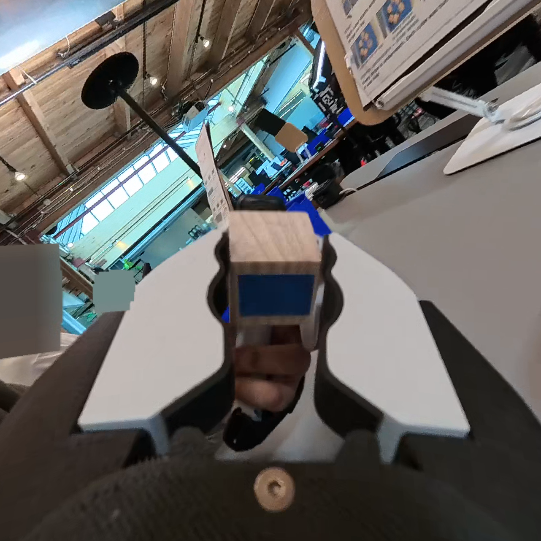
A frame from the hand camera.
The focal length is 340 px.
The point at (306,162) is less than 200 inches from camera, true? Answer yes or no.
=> yes
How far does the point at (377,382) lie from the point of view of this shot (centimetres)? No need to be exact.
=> 7 centimetres
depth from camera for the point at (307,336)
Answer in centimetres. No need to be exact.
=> 20 centimetres
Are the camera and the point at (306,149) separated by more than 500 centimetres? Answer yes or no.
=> no
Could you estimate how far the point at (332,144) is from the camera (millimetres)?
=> 2502 millimetres
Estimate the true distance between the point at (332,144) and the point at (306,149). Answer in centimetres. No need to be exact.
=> 61 centimetres
